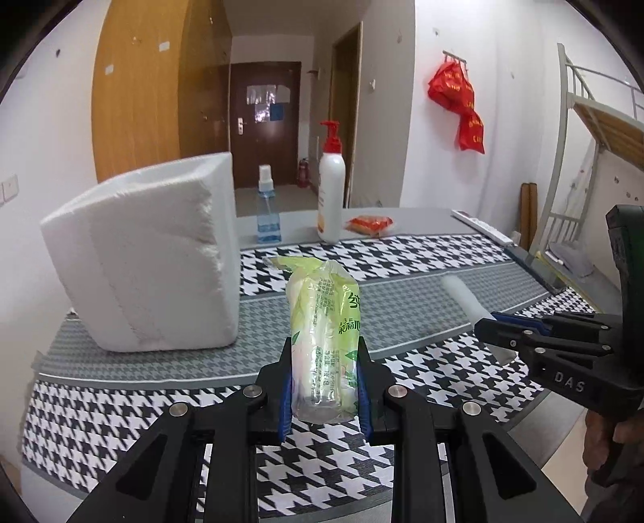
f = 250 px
Question: the depth at the surface at (x=188, y=215)? Give it in centimeters.
Answer: 14.6

Question: Which one's nearer, the surface at (x=396, y=427) or the surface at (x=379, y=149)?
Answer: surface at (x=396, y=427)

Question: Tell me how far into the scene the surface at (x=356, y=230) sits, measured from the camera. Give it in centimeters.
Answer: 45.7

Question: Work out which of the surface at (x=428, y=89) and the surface at (x=331, y=92) is closer to the camera.
Answer: surface at (x=428, y=89)

Question: From the camera, how far is the surface at (x=281, y=112)? Give it in centimeters.
Answer: 300.6

Question: how far the surface at (x=396, y=427) from the surface at (x=356, y=230)
Give it in centimeters.
Answer: 41.7

